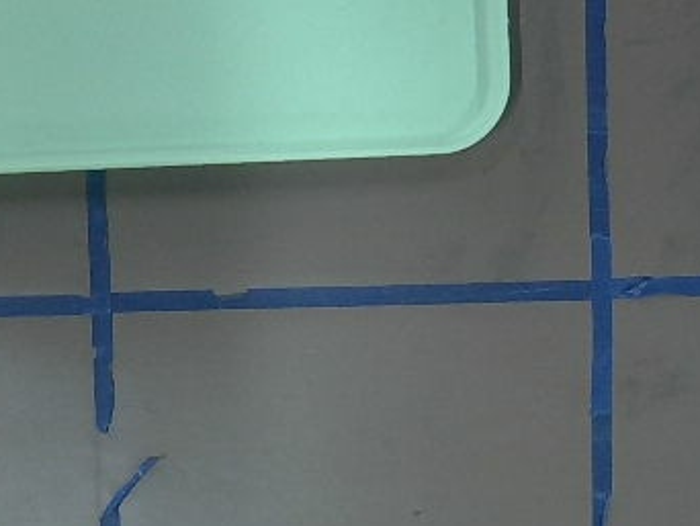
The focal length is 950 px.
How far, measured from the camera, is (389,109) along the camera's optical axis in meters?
0.464

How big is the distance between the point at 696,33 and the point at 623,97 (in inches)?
1.85

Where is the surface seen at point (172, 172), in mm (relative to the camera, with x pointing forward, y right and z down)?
(473, -85, -43)

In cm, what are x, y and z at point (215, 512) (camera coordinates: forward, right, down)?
(47.2, -6.6, 12.4)

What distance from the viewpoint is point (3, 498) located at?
0.478m

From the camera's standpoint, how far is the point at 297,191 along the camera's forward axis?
1.540 feet

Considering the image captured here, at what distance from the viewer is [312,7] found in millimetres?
466

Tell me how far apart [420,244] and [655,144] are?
0.411 ft

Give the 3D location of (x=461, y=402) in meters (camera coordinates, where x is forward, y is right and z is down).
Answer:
(0.465, 0.055, 0.069)

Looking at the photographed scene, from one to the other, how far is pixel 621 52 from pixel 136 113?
9.26 inches

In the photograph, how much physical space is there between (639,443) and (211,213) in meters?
0.240

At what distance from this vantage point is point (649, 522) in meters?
0.460

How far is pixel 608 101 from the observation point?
46.0cm

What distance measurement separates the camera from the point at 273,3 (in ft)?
1.531

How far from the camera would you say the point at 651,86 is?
45.9 cm

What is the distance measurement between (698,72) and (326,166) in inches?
7.38

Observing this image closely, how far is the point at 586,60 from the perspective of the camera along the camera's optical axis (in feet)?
1.512
